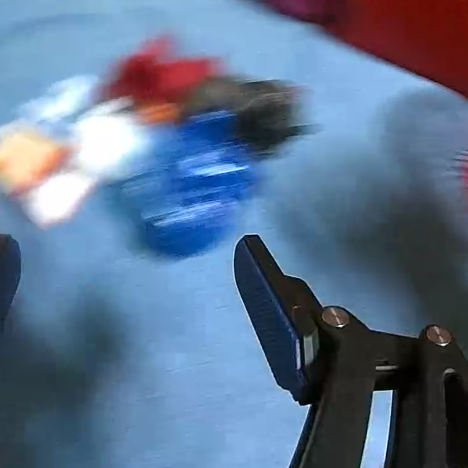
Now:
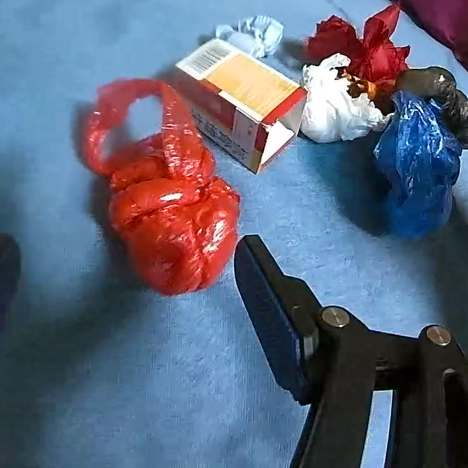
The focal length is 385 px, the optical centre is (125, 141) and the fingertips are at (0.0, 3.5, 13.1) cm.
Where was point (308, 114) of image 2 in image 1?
[88, 163]
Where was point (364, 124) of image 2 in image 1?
[162, 150]
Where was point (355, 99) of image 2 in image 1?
[151, 129]
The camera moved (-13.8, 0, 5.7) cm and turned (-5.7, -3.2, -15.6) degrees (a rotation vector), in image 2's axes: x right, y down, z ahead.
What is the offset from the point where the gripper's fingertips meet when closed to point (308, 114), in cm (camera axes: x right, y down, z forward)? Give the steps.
Same point in image 1: (88, 163)
Lens distortion: too large to triangulate
Depth ≈ 24.2 cm
Right of the camera ≈ 12.6 cm
Down from the camera ≈ -1.9 cm
From the fingertips = (right, down, depth) − fingertips = (12.6, -1.9, 24.2) − (0.0, 3.5, 13.1) = (12.6, -5.4, 11.1) cm
Would the fingertips close on that exact spot? no
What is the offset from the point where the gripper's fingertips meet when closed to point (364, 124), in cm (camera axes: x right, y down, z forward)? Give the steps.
Same point in image 1: (162, 150)
Lens distortion: too large to triangulate
Depth ≈ 24.0 cm
Right of the camera ≈ 17.4 cm
Down from the camera ≈ -1.3 cm
From the fingertips = (right, down, depth) − fingertips = (17.4, -1.3, 24.0) − (0.0, 3.5, 13.1) = (17.4, -4.8, 10.9) cm
Would the fingertips close on that exact spot? no
